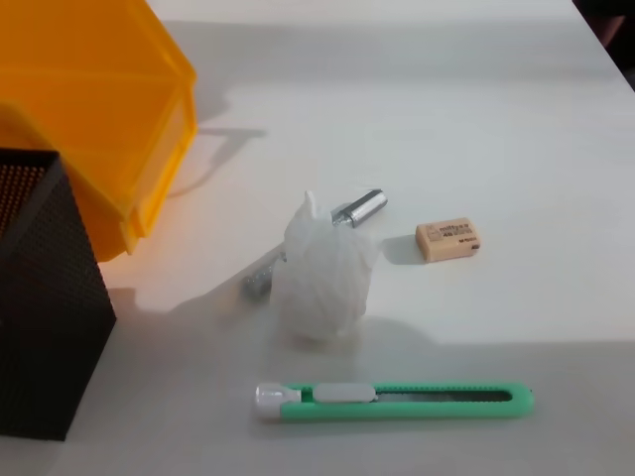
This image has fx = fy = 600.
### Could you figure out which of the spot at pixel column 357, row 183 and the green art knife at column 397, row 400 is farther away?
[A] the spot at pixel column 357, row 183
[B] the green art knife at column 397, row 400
A

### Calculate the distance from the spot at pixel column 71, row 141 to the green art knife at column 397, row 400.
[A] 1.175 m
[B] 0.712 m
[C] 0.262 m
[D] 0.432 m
C

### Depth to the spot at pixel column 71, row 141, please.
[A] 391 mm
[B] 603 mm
A

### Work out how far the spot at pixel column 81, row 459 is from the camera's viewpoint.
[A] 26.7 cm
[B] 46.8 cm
A

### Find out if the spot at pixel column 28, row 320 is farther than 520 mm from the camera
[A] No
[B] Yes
A

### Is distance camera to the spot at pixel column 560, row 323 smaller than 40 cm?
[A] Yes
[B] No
A

